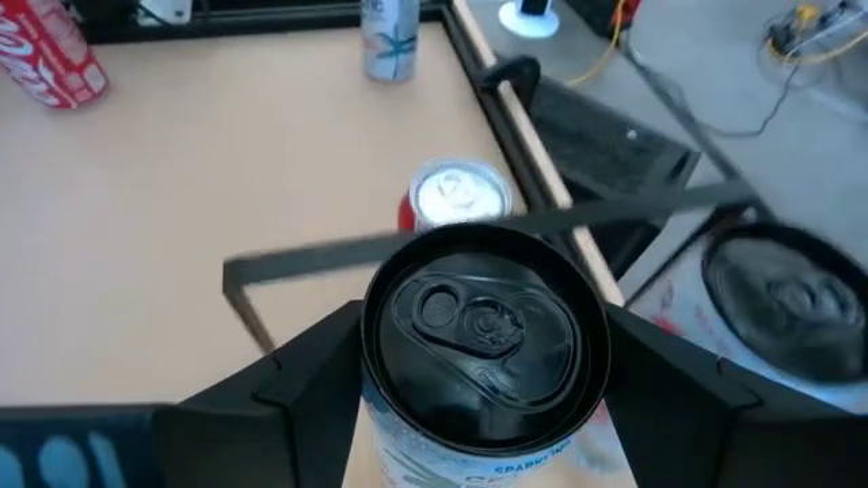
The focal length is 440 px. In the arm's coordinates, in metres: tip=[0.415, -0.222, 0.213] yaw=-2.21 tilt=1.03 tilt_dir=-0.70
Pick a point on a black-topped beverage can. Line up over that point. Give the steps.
Black-topped beverage can: at (484, 338)
Going straight down, the gripper lands at: (483, 320)
Offset right in the image ≈ -0.002 m
Offset up in the image ≈ -0.012 m
Image right, in the arm's axes = (cos(yaw), sin(yaw)) = (cos(-2.21), sin(-2.21)) = (-0.597, -0.803)
Image up, in the arm's axes = (-sin(yaw), cos(yaw)) = (0.803, -0.597)
Move = offset right × image right + offset up × image up = -0.002 × (-0.597, -0.803) + (-0.012) × (0.803, -0.597) = (-0.008, 0.009) m
New position = tip + move = (0.415, -0.222) + (-0.008, 0.009) = (0.407, -0.213) m
Distance to move = √((-0.008)² + 0.009²) = 0.012 m
Lined up before moving (within 0.02 m)? 0.012 < 0.02, so yes
